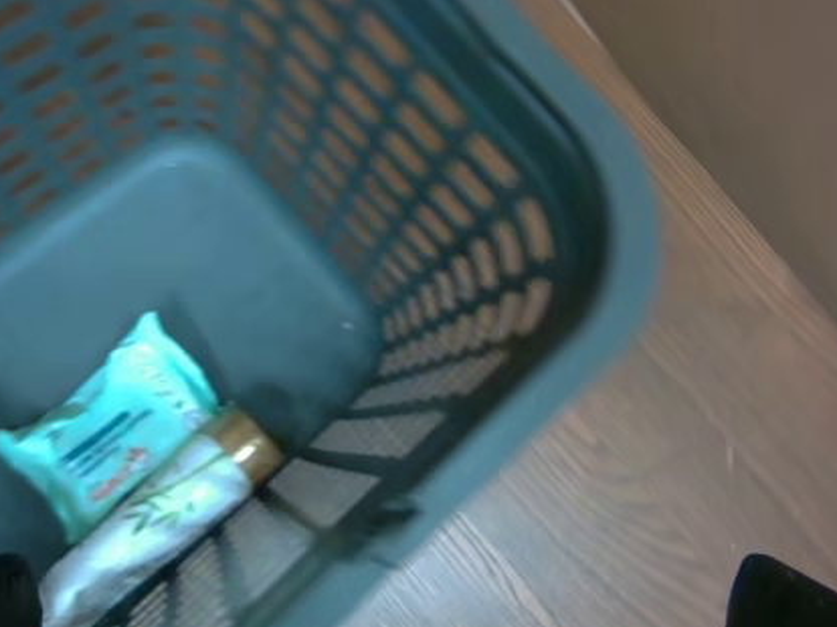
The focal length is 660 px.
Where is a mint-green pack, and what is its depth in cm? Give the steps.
Location: (108, 437)
Edges: (35, 487), (187, 356)
Size in the image = √((187 − 35)² + (487 − 356)²) = 201 px
Real size ≈ 11.7 cm
Depth = focal length × real size / size in the image = 660 × 11.7 / 201 = 38.4 cm
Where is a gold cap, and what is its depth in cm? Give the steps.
Location: (233, 429)
Edges: (218, 417), (272, 471)
Size in the image = √((272 − 218)² + (471 − 417)²) = 76 px
Real size ≈ 4.8 cm
Depth = focal length × real size / size in the image = 660 × 4.8 / 76 = 41.7 cm
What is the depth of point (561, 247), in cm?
25.8
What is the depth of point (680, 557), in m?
0.520
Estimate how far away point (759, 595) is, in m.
0.082
